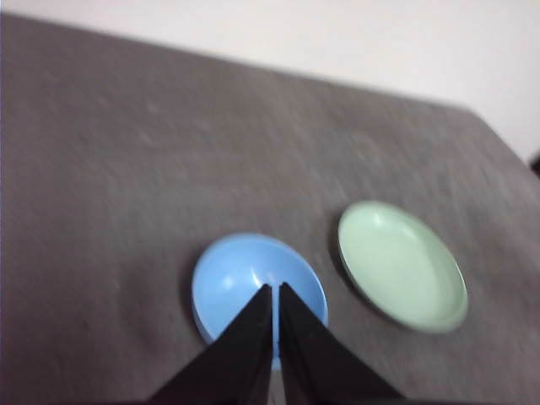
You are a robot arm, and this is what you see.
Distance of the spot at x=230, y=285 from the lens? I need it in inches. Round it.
16 in.
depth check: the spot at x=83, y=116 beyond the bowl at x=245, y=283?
Yes.
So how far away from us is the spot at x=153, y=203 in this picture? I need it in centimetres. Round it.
45 cm.
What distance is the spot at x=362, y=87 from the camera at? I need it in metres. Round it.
0.92 m.
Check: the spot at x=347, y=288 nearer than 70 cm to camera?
Yes.
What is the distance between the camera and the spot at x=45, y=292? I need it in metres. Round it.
0.34 m.
